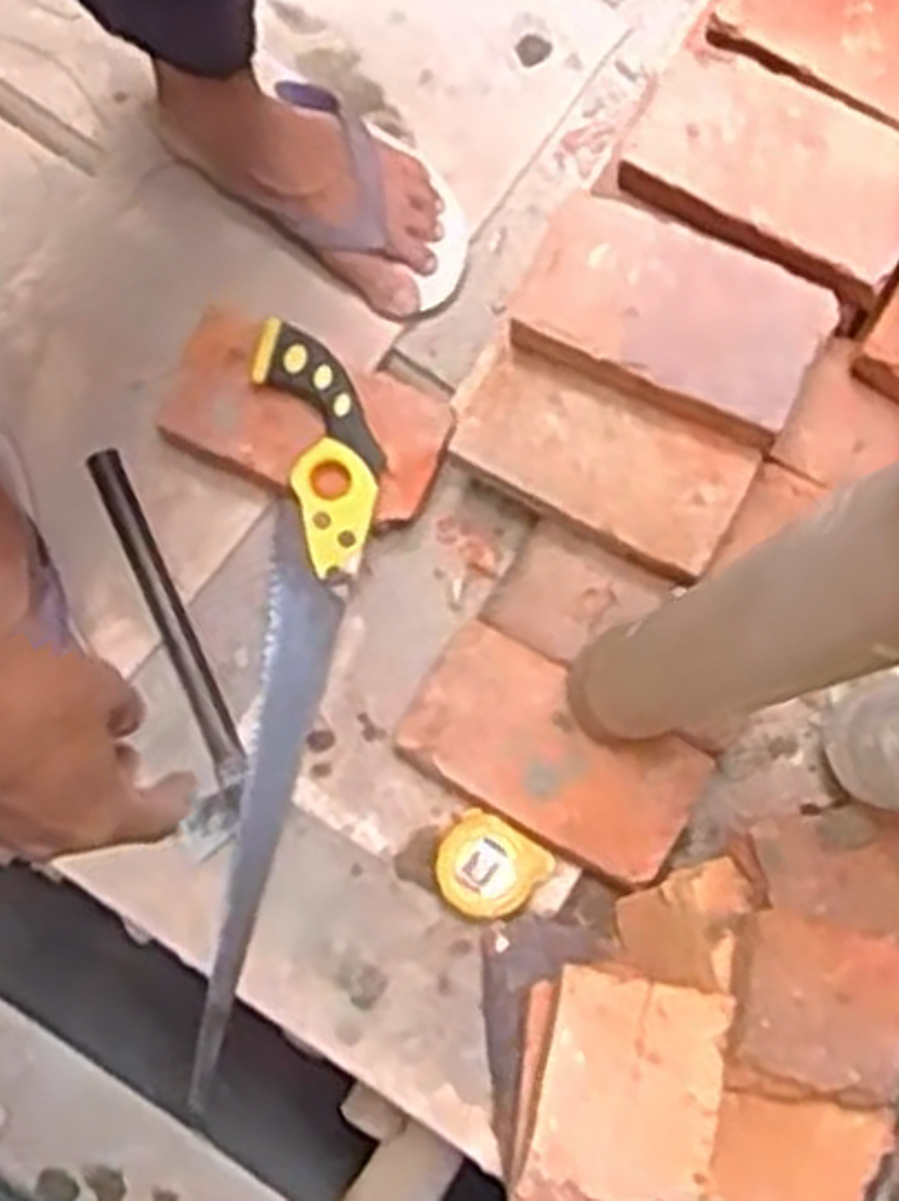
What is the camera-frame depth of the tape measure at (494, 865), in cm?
96.9
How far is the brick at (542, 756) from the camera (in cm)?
97.9
